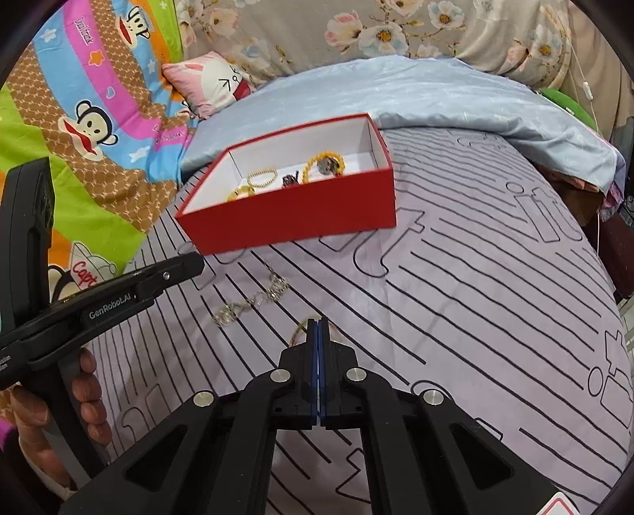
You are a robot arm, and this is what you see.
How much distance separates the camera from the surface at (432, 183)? 26 centimetres.
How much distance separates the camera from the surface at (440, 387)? 14 centimetres.
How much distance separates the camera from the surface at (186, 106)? 68 centimetres.
